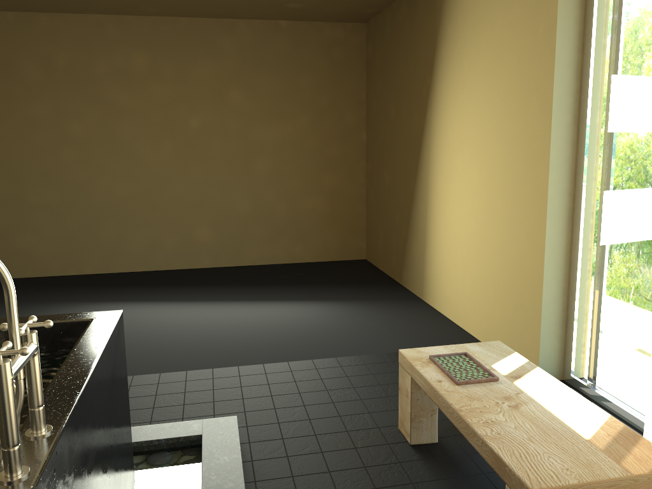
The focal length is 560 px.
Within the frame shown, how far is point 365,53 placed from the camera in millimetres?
6287

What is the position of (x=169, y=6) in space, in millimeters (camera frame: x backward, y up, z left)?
(-5389, 2188, 1492)

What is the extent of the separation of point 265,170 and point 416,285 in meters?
2.24

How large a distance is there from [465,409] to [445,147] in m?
2.65

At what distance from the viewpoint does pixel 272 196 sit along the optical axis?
6.32 meters

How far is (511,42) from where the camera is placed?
3.33 metres

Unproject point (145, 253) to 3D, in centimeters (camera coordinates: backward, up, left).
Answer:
(-613, -19, 196)

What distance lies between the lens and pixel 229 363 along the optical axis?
11.6 ft

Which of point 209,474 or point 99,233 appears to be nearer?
point 209,474

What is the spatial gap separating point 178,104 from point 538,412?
5.01 m

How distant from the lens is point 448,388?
87.4 inches

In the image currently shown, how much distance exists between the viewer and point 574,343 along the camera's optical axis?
3.15m

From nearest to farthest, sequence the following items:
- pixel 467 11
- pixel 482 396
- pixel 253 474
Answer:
1. pixel 482 396
2. pixel 253 474
3. pixel 467 11

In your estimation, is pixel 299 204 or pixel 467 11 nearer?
pixel 467 11

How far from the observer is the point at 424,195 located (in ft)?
15.7

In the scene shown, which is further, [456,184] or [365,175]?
[365,175]

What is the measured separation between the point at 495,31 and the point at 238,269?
3.73m

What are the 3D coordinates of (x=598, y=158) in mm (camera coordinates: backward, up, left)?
(-2890, 394, -1393)

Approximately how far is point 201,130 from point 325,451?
14.2 feet

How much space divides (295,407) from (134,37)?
14.6 feet

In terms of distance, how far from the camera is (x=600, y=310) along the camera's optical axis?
9.60 feet

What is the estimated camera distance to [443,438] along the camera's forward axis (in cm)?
262

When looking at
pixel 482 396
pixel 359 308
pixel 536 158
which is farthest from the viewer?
pixel 359 308
